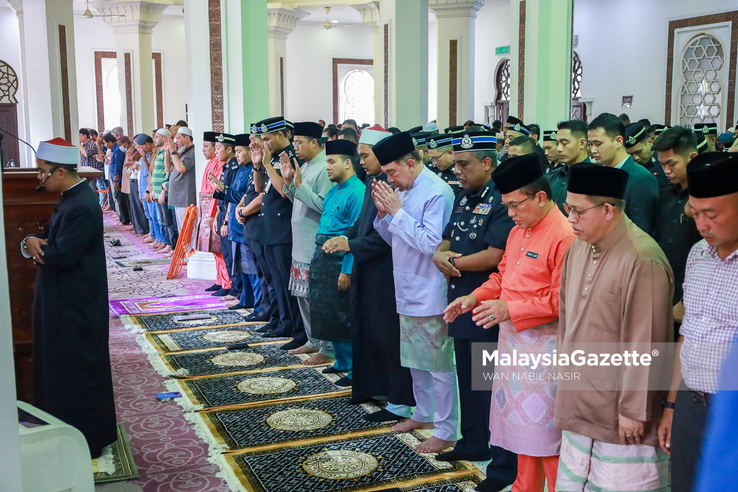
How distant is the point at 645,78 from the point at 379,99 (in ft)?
16.4

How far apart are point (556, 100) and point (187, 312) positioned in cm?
415

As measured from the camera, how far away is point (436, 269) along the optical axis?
3.20 m

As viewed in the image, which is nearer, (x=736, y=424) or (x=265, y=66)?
(x=736, y=424)

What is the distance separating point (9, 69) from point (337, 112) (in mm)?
7741

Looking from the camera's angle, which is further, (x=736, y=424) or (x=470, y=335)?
(x=470, y=335)

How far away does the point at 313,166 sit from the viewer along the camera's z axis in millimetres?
4660

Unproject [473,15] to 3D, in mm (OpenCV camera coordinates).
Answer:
(1695, -3733, 11586)

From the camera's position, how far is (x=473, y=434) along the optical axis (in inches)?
122

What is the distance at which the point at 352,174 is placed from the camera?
4.22 m

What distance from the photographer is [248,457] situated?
3236 mm

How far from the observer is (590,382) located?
6.92 feet

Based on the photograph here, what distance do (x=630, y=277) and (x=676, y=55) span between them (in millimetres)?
11244

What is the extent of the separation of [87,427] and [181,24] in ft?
53.1

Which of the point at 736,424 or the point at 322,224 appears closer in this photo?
the point at 736,424

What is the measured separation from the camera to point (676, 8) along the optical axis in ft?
38.7

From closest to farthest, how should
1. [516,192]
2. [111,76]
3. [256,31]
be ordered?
[516,192]
[256,31]
[111,76]

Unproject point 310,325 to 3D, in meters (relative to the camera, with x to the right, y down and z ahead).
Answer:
(-0.37, 0.51, 4.59)

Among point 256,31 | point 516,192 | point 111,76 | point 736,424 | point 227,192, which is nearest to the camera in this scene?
point 736,424

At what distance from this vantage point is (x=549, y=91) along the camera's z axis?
7.21m

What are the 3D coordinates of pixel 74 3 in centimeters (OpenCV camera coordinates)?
(-616, -508, 1501)

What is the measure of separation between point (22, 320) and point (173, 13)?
1542 cm

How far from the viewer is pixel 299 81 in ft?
60.4
